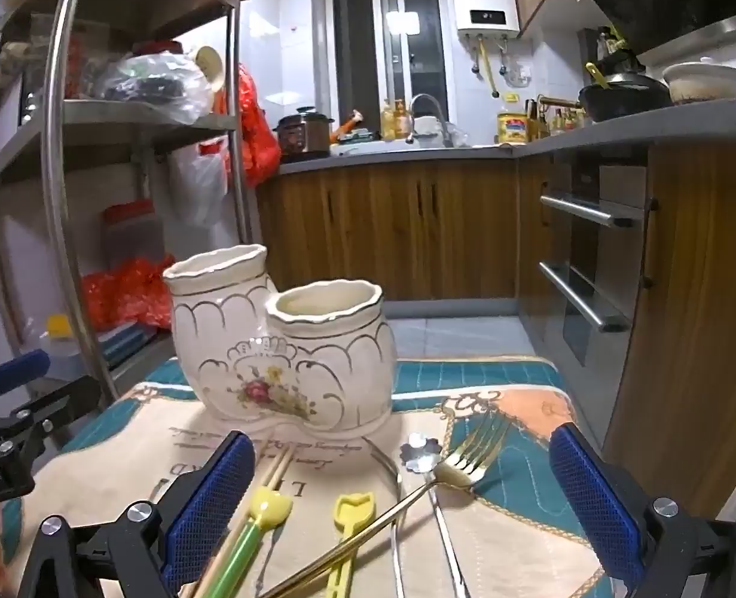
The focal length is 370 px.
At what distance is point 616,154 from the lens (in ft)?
1.837

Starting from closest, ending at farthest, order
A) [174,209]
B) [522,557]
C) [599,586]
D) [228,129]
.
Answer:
[599,586] → [522,557] → [228,129] → [174,209]

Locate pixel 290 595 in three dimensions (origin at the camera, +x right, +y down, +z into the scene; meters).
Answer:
(-0.043, 0.144, 0.135)

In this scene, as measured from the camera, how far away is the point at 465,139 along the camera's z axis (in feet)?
6.115

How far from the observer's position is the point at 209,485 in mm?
79

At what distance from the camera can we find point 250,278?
0.250 m

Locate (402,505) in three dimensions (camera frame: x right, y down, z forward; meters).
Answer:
(0.017, 0.113, 0.178)

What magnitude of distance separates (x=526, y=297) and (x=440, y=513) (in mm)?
1429

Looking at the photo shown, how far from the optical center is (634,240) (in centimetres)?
52.2

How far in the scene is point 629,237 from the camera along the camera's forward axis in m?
0.541

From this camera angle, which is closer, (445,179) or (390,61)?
(445,179)

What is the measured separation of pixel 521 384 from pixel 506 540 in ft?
0.505

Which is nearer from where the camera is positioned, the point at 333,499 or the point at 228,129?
the point at 333,499

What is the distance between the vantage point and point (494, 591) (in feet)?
0.408

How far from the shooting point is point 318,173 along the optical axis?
5.267 ft

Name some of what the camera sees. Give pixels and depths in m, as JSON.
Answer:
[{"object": "oven", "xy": [589, 269], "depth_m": 0.750}, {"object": "silver fork", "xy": [397, 572], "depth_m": 0.144}, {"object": "flower-ended silver spoon", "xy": [451, 539], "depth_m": 0.160}, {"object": "yellow utensil", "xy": [338, 586], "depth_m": 0.135}, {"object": "gold fork", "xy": [460, 473], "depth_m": 0.186}]

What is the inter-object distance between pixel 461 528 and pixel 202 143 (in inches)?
42.47

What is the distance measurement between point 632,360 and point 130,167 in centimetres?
132.6
